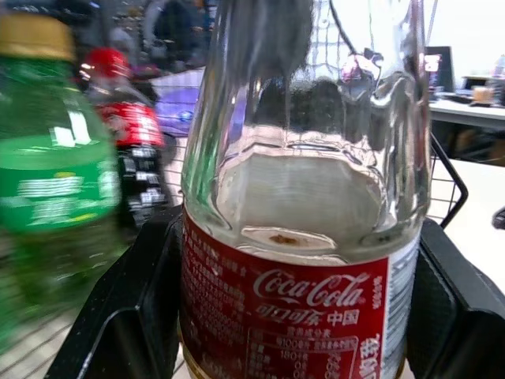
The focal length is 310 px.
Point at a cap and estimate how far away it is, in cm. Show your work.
Location: (107, 62)
Edges: (86, 62), (128, 62)
Span in the image = 128 - 86 = 42 px
True span ~ 3.2 cm
Distance = focal length * true span / span in the image = 310 * 3.2 / 42 = 23.6 cm
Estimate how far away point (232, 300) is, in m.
0.057
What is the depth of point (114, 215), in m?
0.187
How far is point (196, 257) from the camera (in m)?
0.061
